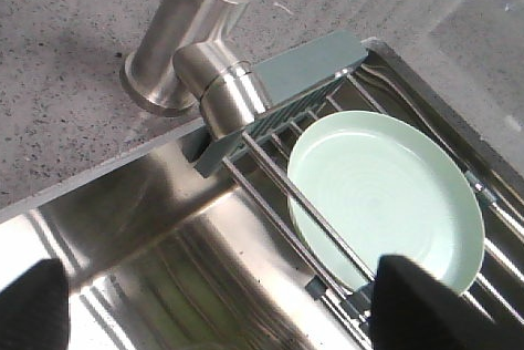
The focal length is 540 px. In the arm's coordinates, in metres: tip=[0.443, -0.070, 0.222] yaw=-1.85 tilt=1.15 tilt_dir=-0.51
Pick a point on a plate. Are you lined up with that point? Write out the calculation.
Plate: at (385, 185)
Spot straight below the gripper: below the image
Gap right in the image ≈ 0.262 m
Gap up in the image ≈ 0.249 m
Image right, in the arm's axes = (cos(yaw), sin(yaw)) = (cos(-1.85), sin(-1.85)) = (-0.276, -0.961)
Image up, in the arm's axes = (-sin(yaw), cos(yaw)) = (0.961, -0.276)
Move = gap right × image right + gap up × image up = 0.262 × (-0.276, -0.961) + 0.249 × (0.961, -0.276) = (0.167, -0.321) m
New position = tip + move = (0.443, -0.070) + (0.167, -0.321) = (0.610, -0.391) m
Distance to move = √(0.167² + (-0.321)²) = 0.362 m
Lined up (within 0.02 m)? 0.362 ≥ 0.02, so no
